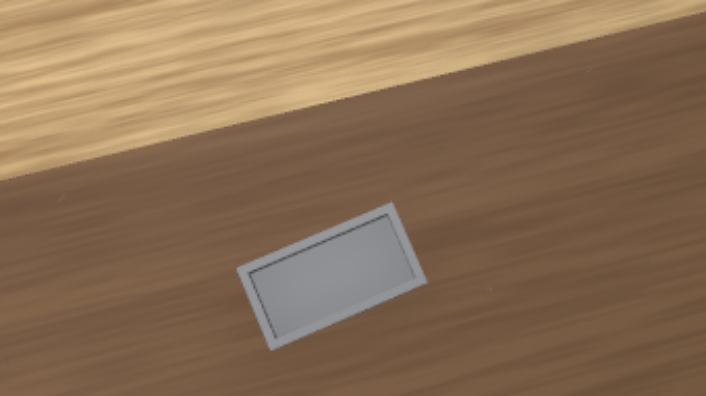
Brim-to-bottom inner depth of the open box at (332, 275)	10 mm
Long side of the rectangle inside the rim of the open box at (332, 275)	65 mm
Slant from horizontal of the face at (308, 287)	0 degrees
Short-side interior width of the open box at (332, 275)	31 mm
